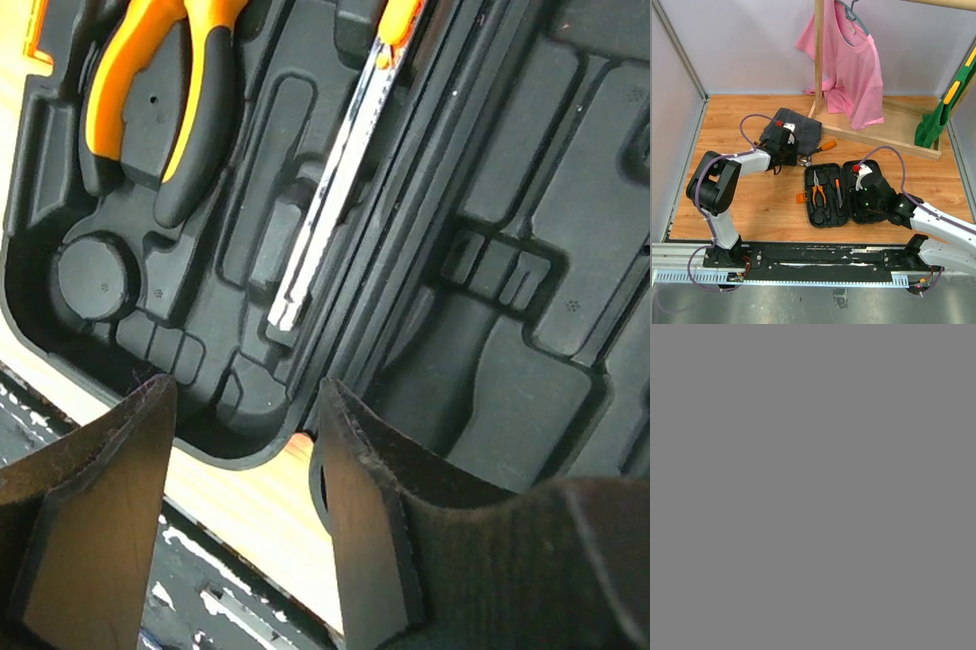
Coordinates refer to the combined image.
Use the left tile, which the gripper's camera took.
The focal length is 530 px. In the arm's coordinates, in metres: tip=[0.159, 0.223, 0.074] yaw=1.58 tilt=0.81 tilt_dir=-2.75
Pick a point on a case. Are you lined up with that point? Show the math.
Case: pixel (597, 203)
Where the gripper would land if lowered vertically: (286, 365)
Error right in the image ≈ 0.090 m
Error up in the image ≈ 0.052 m
Image right, in the arm's axes = (cos(yaw), sin(yaw)) = (cos(1.58), sin(1.58)) = (-0.009, 1.000)
Image up, in the arm's axes = (-sin(yaw), cos(yaw)) = (-1.000, -0.009)
Move = error right · image right + error up · image up = 0.090 · (-0.009, 1.000) + 0.052 · (-1.000, -0.009) = (-0.053, 0.090) m
Target = tip + move = (0.159, 0.223) + (-0.053, 0.090) = (0.106, 0.313) m
Distance to move = √((-0.053)² + 0.090²) = 0.104 m
Lined up (within 0.02 m)? 0.104 ≥ 0.02, so no
